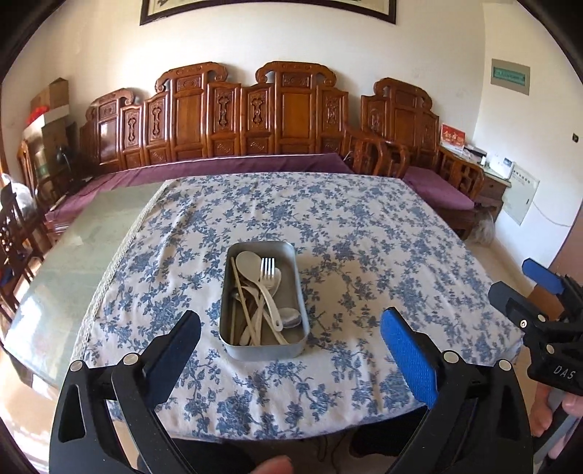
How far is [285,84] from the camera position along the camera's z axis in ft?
3.85

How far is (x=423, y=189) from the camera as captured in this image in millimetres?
1058

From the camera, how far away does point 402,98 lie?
1.24 meters

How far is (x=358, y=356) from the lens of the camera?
12.19 inches

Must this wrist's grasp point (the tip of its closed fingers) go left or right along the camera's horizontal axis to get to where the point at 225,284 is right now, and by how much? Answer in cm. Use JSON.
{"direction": "left", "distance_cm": 10.7}

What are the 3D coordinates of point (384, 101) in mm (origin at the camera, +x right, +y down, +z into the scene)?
(668, -1054, 1255)

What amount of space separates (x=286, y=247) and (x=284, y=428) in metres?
0.31

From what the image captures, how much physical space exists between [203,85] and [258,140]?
56.5 cm

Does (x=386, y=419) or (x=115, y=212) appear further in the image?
(x=115, y=212)

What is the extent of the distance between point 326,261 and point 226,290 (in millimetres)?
219

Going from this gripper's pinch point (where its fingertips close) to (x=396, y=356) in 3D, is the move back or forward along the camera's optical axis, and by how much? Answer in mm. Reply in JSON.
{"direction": "back", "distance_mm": 39}

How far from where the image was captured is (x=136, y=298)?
1.182 ft

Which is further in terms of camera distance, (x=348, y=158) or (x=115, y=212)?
(x=348, y=158)

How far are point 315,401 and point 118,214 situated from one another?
770 millimetres

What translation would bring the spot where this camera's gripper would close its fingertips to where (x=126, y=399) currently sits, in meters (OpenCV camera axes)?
(-0.053, 0.014, -0.086)

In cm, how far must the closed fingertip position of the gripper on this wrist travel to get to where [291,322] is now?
21.7

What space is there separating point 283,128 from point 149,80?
1.08m

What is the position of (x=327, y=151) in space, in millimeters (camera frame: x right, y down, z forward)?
(250, -662, 1417)

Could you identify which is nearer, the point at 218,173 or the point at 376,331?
the point at 376,331

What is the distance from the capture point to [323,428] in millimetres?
227

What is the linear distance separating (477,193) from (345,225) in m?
1.26

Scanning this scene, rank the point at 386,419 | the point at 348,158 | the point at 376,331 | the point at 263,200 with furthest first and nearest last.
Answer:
the point at 348,158 → the point at 263,200 → the point at 376,331 → the point at 386,419

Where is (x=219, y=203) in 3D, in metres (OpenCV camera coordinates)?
(-0.213, -0.133, 0.639)

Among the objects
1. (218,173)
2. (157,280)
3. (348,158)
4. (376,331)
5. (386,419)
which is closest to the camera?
(386,419)

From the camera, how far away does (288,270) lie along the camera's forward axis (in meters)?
0.45

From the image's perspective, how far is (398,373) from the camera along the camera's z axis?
284mm

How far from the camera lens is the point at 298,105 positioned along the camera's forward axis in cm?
124.9
